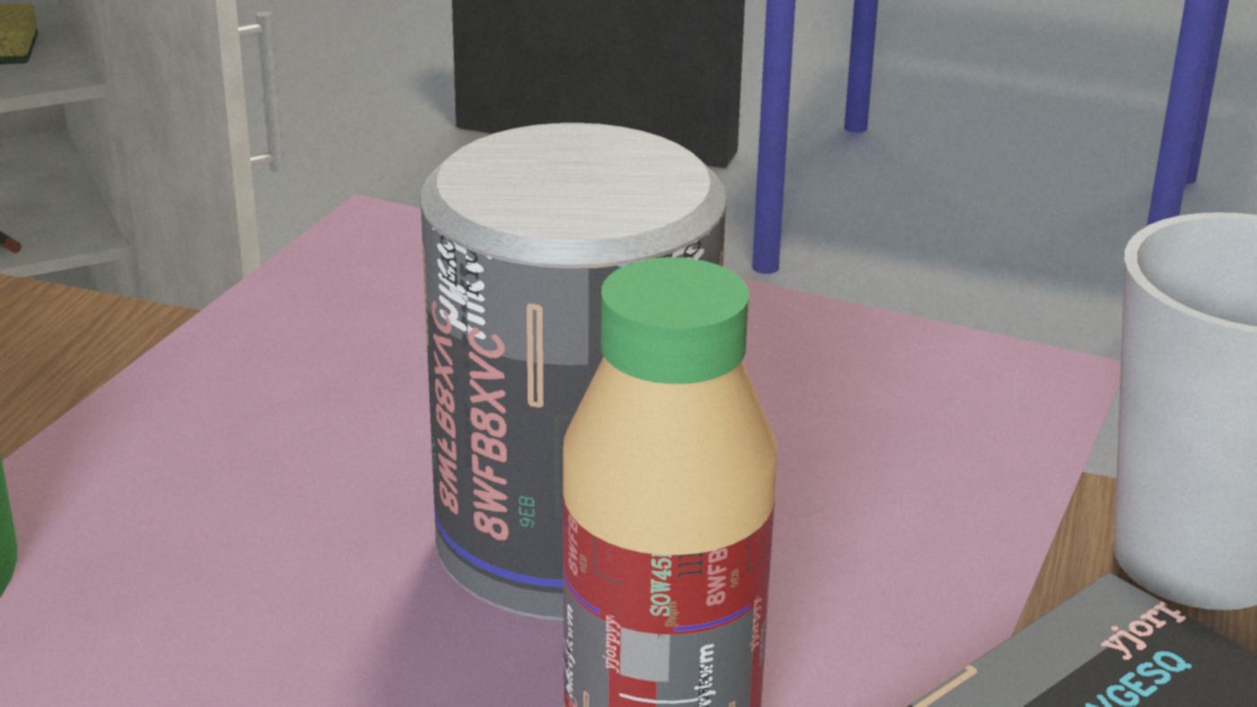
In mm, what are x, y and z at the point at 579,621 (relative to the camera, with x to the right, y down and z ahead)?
(-11, 58, 416)

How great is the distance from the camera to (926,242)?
2.01 metres

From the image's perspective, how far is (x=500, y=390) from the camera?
17.87 inches

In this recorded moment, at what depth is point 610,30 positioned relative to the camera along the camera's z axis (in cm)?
212.1

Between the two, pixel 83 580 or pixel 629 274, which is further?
pixel 83 580

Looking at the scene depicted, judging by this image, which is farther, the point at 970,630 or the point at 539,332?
the point at 970,630

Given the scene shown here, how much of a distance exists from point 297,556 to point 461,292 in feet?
0.35

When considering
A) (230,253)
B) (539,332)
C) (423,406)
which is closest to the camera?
(539,332)

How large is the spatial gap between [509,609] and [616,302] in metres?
0.13

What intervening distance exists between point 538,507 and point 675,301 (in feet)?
0.33

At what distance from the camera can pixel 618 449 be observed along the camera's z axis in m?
0.39

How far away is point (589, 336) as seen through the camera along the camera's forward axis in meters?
0.44

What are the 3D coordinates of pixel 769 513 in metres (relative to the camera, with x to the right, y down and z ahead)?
(0.030, 0.034, 0.407)

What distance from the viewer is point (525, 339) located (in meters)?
0.44

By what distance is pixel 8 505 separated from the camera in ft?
1.65

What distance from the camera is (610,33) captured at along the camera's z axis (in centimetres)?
212.3

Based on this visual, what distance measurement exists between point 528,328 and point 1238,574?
197mm

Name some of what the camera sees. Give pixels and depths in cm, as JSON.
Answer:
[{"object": "can", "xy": [535, 326], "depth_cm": 44.1}]
